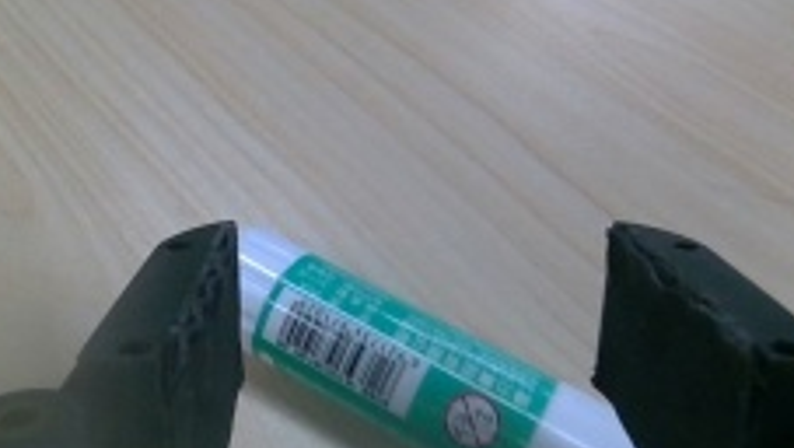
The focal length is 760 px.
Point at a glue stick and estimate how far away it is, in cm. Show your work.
Pixel: (519, 432)
Endpoints: (414, 447), (474, 340)
Apparent size = √((474 - 414)² + (447 - 340)²) = 123 px
Actual size ≈ 2.3 cm
Distance = focal length · actual size / apparent size = 760 · 2.3 / 123 = 14.2 cm
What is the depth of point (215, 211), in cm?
19.3
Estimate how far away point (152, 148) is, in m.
0.20
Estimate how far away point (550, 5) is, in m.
0.24
